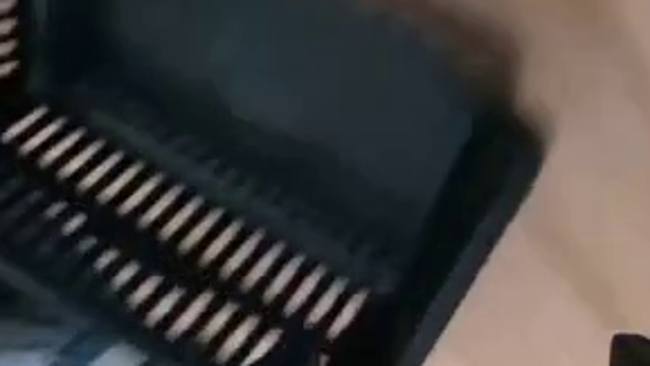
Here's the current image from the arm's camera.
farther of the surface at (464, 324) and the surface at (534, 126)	the surface at (464, 324)
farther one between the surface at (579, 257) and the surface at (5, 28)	the surface at (5, 28)
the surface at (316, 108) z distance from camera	7.6 inches
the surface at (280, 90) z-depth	7.7 inches
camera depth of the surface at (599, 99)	6.2 inches
